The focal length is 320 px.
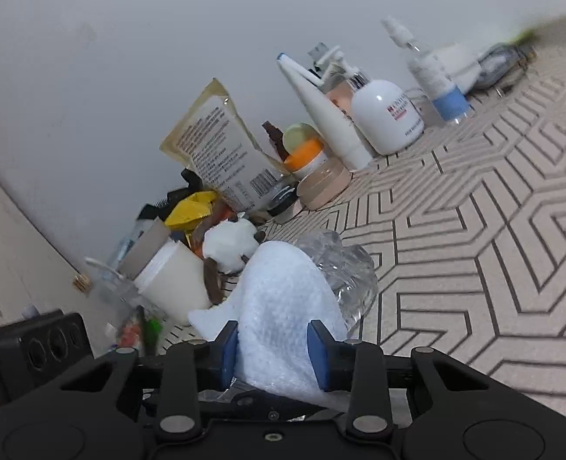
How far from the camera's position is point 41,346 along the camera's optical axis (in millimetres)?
133

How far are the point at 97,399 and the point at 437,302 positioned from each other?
0.555 feet

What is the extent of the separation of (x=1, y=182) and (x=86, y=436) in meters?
1.33

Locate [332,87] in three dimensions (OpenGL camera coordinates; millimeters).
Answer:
(65, 185, -391)

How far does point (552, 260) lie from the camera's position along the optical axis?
122 millimetres

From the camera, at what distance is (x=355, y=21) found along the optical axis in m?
0.43

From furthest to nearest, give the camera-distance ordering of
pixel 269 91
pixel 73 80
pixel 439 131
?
pixel 73 80, pixel 269 91, pixel 439 131

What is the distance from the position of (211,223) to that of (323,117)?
0.26 metres

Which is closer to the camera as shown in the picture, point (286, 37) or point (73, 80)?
point (286, 37)

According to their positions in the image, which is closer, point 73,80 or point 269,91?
point 269,91

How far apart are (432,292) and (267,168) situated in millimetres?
350

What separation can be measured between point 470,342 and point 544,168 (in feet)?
0.44

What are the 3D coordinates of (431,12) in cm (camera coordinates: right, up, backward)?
(23.1, 34.2, -38.6)

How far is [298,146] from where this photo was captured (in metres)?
0.49

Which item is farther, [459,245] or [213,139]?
[213,139]

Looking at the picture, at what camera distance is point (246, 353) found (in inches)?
4.83

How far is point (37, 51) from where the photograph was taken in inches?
22.15

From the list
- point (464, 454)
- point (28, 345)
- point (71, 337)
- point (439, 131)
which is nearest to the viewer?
point (464, 454)

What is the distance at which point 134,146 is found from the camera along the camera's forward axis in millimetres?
674

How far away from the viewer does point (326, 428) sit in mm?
55

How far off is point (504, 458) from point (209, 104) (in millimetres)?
501

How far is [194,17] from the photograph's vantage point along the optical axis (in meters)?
0.48

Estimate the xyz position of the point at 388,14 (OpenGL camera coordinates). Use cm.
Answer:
(16.6, 34.1, -41.1)
